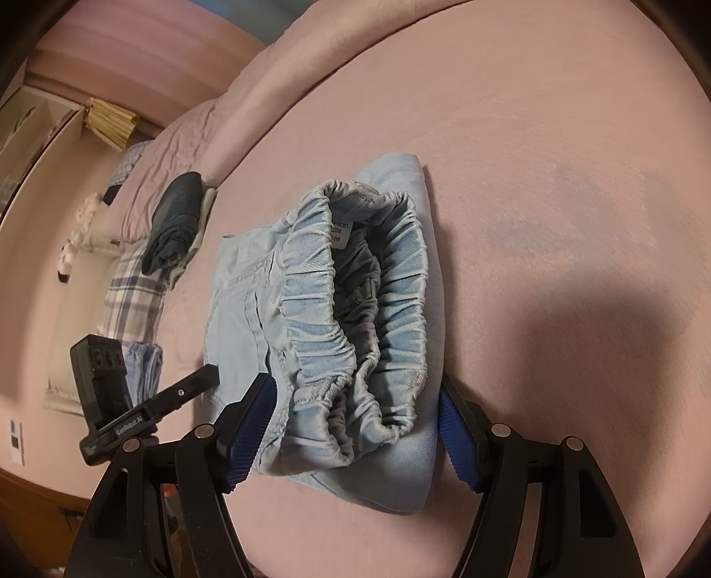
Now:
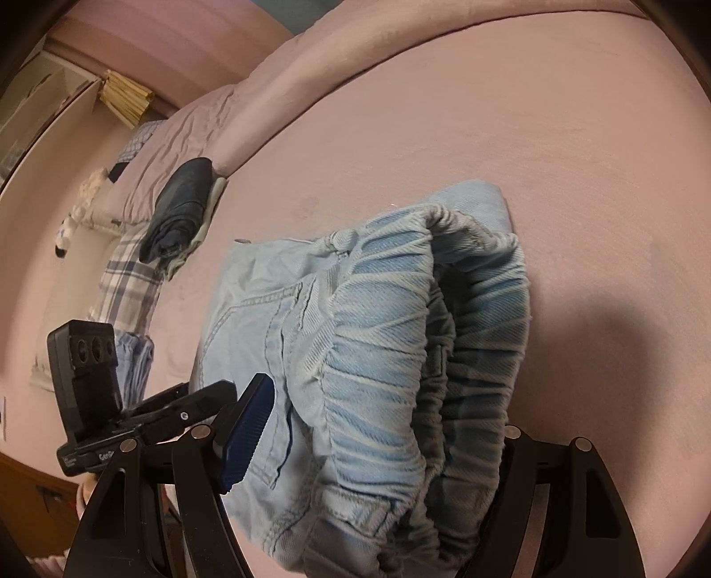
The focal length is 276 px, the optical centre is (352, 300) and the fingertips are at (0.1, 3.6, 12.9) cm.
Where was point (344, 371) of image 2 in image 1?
[293, 295]
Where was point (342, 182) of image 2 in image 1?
[310, 175]
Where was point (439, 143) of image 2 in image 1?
[382, 130]
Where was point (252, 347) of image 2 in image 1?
[236, 312]
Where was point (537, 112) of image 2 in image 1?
[460, 88]
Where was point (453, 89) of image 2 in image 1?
[397, 81]
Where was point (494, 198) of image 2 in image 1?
[408, 165]
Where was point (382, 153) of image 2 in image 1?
[341, 146]
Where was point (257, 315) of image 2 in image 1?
[239, 288]
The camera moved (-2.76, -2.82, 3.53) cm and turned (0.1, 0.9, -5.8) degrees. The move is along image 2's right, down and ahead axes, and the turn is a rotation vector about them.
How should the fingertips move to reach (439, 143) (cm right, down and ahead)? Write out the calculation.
In image 1: (382, 130)
Lens distortion: too large to triangulate
Estimated depth ~ 17.1 cm
Right of the camera ~ 6.4 cm
Down from the camera ~ -11.5 cm
Offset = (right, down, depth) - fingertips = (6.4, -11.5, 17.1) - (0.1, 3.6, 12.9) = (6.3, -15.1, 4.2) cm
Between the fingers? no
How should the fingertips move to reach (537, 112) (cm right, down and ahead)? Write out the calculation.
In image 1: (460, 88)
Lens distortion: too large to triangulate
Estimated depth ~ 12.2 cm
Right of the camera ~ 12.6 cm
Down from the camera ~ -12.8 cm
Offset = (right, down, depth) - fingertips = (12.6, -12.8, 12.2) - (0.1, 3.6, 12.9) = (12.5, -16.4, -0.7) cm
Between the fingers? no
